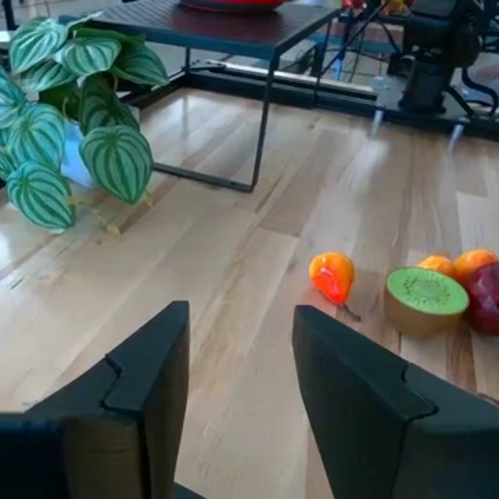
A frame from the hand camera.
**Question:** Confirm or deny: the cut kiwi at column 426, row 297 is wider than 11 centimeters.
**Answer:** no

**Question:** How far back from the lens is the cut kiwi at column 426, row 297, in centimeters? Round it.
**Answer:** Approximately 28 centimeters.

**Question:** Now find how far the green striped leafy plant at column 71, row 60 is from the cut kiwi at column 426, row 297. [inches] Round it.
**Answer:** Just about 12 inches.

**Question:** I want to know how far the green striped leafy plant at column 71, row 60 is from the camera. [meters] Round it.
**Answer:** 0.36 meters from the camera.

